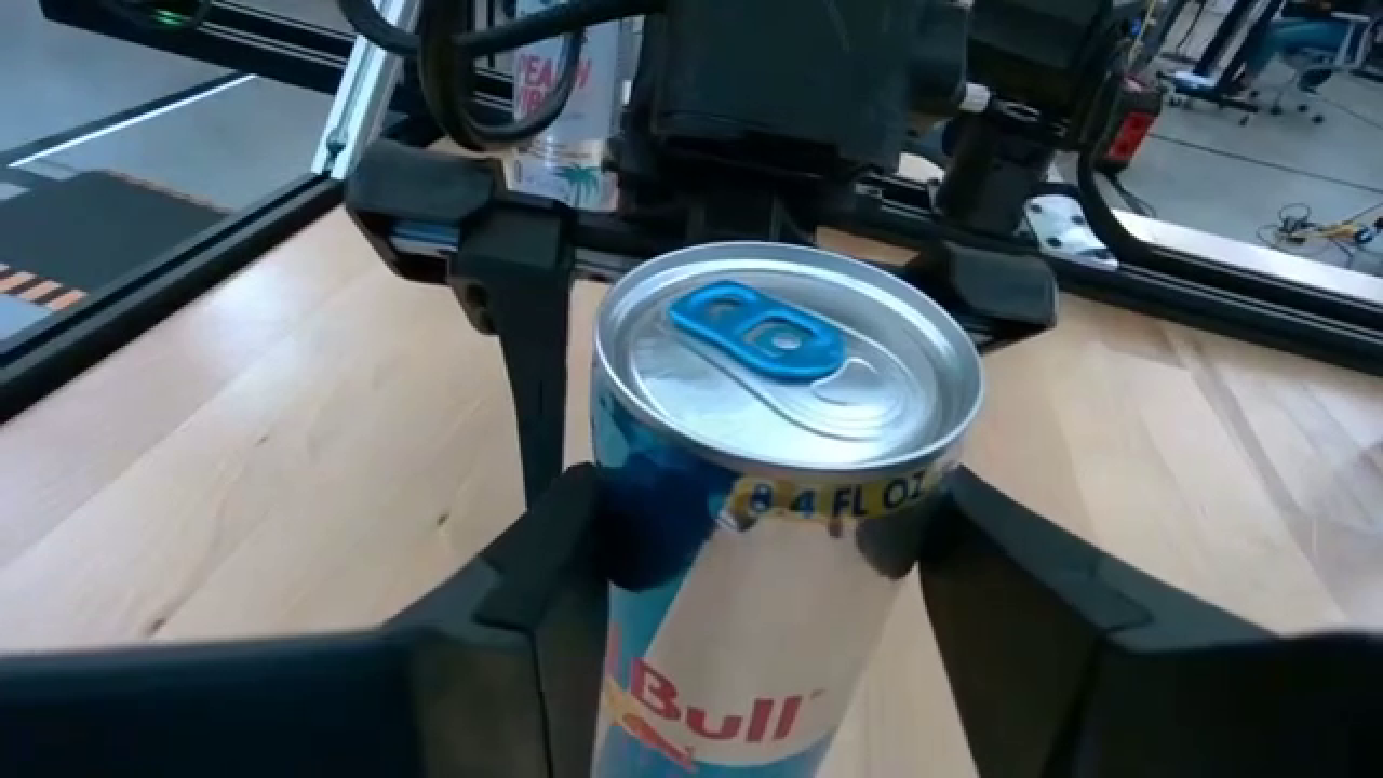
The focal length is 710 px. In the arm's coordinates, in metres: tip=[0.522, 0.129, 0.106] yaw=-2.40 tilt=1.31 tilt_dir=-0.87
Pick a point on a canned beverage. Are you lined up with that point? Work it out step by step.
Canned beverage: pixel (789, 385)
Where the gripper would land, going straight down: (756, 507)
Gap right in the picture ≈ -0.004 m
Gap up in the picture ≈ -0.009 m (measured parallel to the ground, though from here the point appears above the landing spot)
Picture right, in the arm's axes = (cos(yaw), sin(yaw)) = (cos(-2.40), sin(-2.40)) = (-0.737, -0.675)
Picture up, in the arm's axes = (-sin(yaw), cos(yaw)) = (0.675, -0.737)
Move = gap right × picture right + gap up × picture up = -0.004 × (-0.737, -0.675) + (-0.009) × (0.675, -0.737) = (-0.003, 0.009) m
Target = tip + move = (0.522, 0.129) + (-0.003, 0.009) = (0.519, 0.138) m
Distance to move = √((-0.003)² + 0.009²) = 0.009 m
Lined up (within 0.02 m)? 0.009 < 0.02, so yes
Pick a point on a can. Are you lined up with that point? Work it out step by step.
Can: pixel (558, 171)
Where the gripper would land, going straight down: (756, 507)
Gap right in the picture ≈ -0.071 m
Gap up in the picture ≈ 0.286 m
Picture right, in the arm's axes = (cos(yaw), sin(yaw)) = (cos(-2.40), sin(-2.40)) = (-0.737, -0.675)
Picture up, in the arm's axes = (-sin(yaw), cos(yaw)) = (0.675, -0.737)
Move = gap right × picture right + gap up × picture up = -0.071 × (-0.737, -0.675) + 0.286 × (0.675, -0.737) = (0.245, -0.163) m
Target = tip + move = (0.522, 0.129) + (0.245, -0.163) = (0.767, -0.034) m
Distance to move = √(0.245² + (-0.163)²) = 0.294 m
Lined up (within 0.02 m)? 0.294 ≥ 0.02, so no
